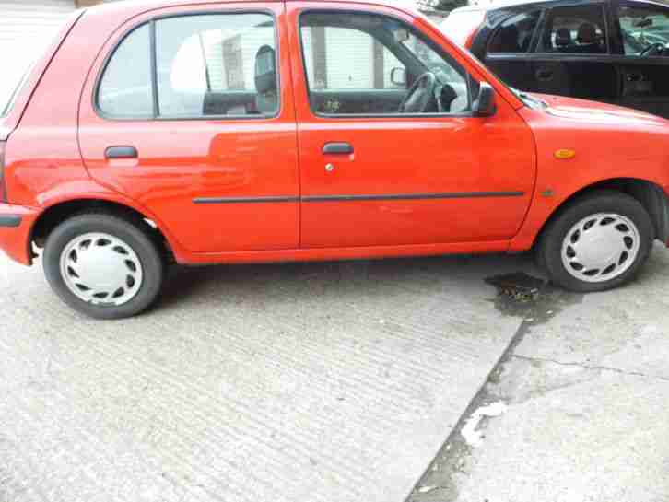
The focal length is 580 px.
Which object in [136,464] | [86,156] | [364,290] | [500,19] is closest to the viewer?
[136,464]

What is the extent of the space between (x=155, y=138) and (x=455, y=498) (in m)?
2.26

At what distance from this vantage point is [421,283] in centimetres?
388

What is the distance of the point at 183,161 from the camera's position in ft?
10.2

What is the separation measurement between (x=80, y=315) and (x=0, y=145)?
43.9 inches

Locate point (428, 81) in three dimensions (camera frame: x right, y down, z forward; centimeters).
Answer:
(54, -97, 331)

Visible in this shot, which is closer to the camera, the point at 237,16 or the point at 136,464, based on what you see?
the point at 136,464

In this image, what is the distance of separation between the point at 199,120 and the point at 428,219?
1390mm

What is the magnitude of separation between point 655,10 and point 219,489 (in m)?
6.04

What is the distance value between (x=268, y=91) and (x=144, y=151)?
74cm

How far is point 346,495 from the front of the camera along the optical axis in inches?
84.8

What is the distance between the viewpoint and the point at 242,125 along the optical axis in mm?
3092

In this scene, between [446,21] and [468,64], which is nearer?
[468,64]

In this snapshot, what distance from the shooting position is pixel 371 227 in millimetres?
3330

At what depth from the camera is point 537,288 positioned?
3.77 m

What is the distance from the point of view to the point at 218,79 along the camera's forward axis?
3129 millimetres

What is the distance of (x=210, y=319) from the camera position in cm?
351

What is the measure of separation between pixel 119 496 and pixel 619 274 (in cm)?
306

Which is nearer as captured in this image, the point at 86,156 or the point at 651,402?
the point at 651,402

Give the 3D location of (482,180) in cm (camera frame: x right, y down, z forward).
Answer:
(83, -39, 327)

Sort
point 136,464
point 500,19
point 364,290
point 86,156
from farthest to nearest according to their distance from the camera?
point 500,19
point 364,290
point 86,156
point 136,464

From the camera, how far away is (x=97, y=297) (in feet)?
11.3

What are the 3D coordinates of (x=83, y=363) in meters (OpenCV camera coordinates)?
(-1.33, 0.60, 3.07)
